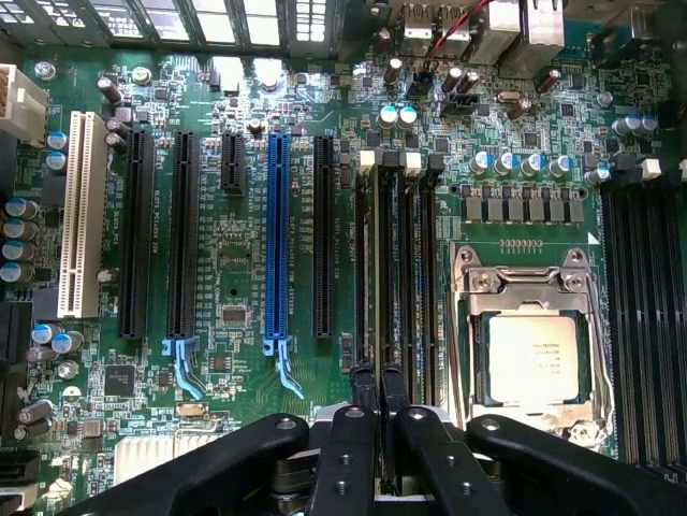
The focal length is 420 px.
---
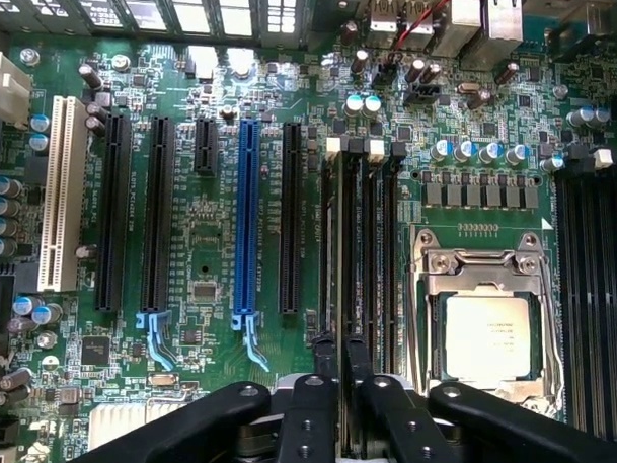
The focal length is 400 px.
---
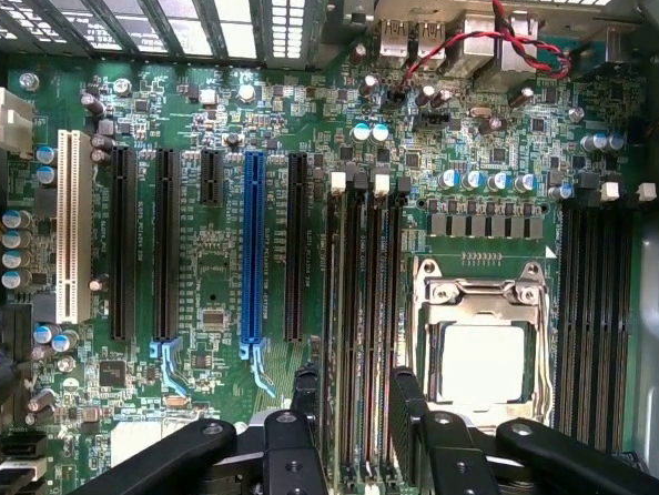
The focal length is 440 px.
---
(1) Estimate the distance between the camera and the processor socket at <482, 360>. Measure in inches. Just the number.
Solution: 8.7
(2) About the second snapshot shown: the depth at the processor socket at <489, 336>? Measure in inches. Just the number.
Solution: 7.5
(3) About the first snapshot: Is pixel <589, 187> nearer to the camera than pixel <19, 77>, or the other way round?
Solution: pixel <19, 77>
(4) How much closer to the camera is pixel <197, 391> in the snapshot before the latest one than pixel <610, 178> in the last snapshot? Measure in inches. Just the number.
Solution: 1.9
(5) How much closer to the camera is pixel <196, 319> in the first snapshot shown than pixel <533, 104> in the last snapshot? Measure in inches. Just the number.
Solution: 1.7
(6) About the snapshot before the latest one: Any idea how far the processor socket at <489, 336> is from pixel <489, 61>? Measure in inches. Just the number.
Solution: 5.4
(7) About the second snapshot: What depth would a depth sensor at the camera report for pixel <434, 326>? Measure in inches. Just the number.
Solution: 7.5
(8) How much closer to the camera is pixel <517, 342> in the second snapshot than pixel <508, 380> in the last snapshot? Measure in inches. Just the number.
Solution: 1.2
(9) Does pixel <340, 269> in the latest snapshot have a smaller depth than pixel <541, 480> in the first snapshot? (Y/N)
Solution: N
